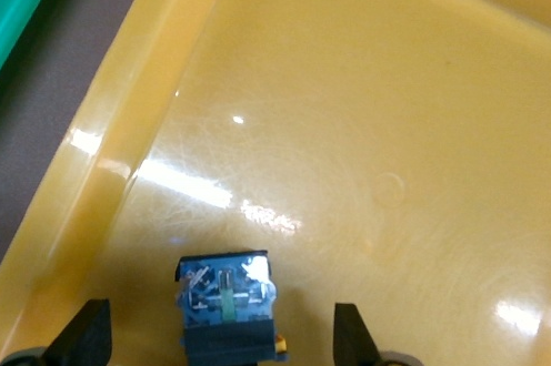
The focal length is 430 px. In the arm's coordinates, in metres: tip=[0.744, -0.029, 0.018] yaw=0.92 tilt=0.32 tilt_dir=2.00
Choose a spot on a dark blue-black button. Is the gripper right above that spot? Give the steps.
Dark blue-black button: at (227, 311)
Going straight down, the gripper lands at: (225, 317)
Gap right in the picture ~ -0.001 m
Gap up in the picture ~ 0.004 m
Picture right, in the arm's axes = (cos(yaw), sin(yaw)) = (cos(0.92), sin(0.92)) = (0.606, 0.796)
Picture up, in the arm's axes = (-sin(yaw), cos(yaw)) = (-0.796, 0.606)
Move = gap right * picture right + gap up * picture up = -0.001 * (0.606, 0.796) + 0.004 * (-0.796, 0.606) = (-0.004, 0.002) m
Goal = tip + move = (0.744, -0.029) + (-0.004, 0.002) = (0.740, -0.027) m
Distance to move = sqrt((-0.004)**2 + 0.002**2) = 0.004 m
Lined up (within 0.02 m)? 0.004 < 0.02, so yes
